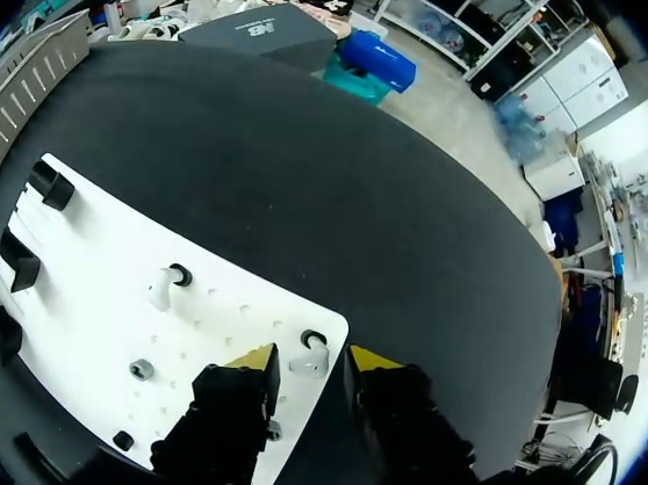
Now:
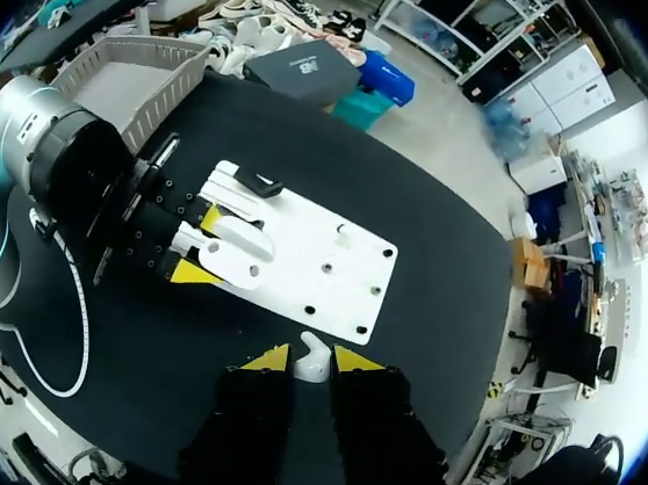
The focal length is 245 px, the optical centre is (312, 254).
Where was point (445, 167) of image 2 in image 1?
hidden
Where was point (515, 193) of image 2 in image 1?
[530, 199]
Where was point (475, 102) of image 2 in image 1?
[485, 99]
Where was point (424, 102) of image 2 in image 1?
[429, 97]
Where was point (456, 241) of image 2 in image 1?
[491, 282]
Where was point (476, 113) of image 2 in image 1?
[487, 111]
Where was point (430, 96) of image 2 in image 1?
[436, 91]
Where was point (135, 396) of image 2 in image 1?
out of view
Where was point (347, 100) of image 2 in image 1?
[333, 84]
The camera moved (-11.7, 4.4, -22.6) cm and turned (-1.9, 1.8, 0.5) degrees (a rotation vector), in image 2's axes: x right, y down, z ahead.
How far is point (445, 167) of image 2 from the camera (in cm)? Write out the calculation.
Same point in image 1: hidden, so can't triangulate
Estimated depth ≈ 154.9 cm
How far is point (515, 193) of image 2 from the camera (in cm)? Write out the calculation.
Same point in image 1: (530, 199)
Lens distortion: too large to triangulate
Estimated depth ≈ 184.9 cm
